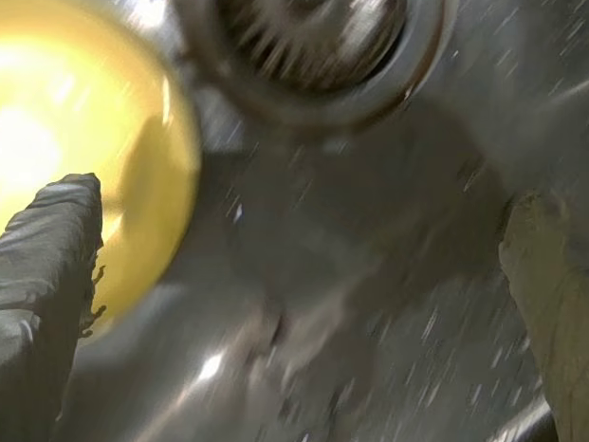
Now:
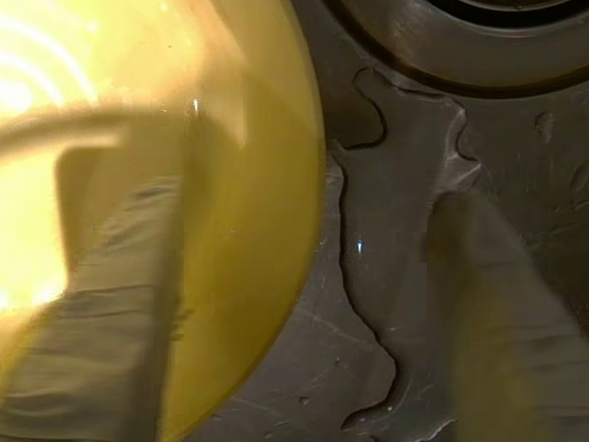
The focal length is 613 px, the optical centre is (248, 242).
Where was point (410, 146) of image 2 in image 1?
[276, 167]
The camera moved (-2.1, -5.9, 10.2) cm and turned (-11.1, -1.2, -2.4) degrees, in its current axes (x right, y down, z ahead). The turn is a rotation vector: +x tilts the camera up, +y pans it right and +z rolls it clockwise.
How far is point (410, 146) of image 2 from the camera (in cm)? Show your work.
Match in image 1: (276, 167)
Lens distortion: small
With the camera's turn undone = (276, 167) rotated by (11.1, 1.2, 2.4) degrees = (296, 43)
Disparity in x = 296 - 410 = -114 px
Pixels from centre = 296 - 248 = 48 px
Depth = (focal length * move right - pixels from centre * move ahead) / disparity = (613 * (-2.1) - 48 * 10.2) / (-114) = (-1287.3 - 489.6) / (-114) = -1776.9 / (-114) = 15.6 cm
